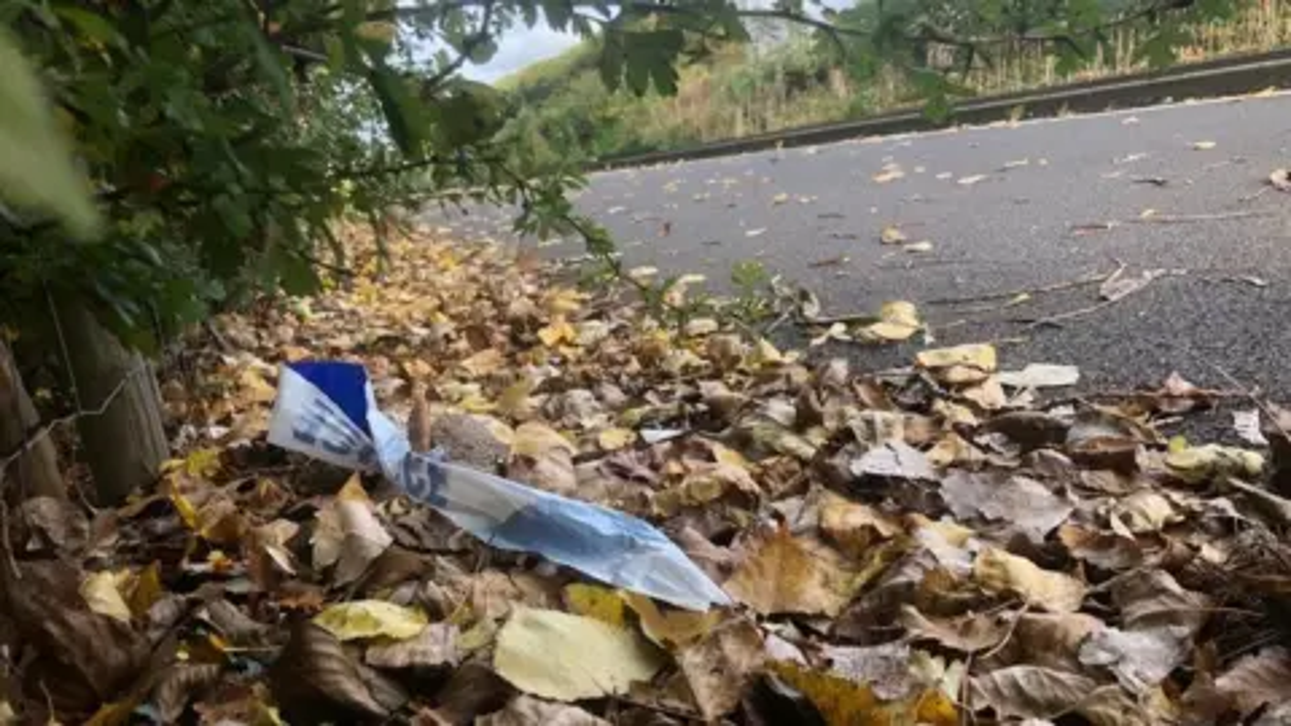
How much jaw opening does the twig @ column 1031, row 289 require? 5 mm
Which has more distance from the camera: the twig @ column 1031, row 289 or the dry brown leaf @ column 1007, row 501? The twig
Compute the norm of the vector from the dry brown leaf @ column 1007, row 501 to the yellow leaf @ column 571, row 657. 297 mm
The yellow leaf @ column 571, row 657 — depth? 816 mm
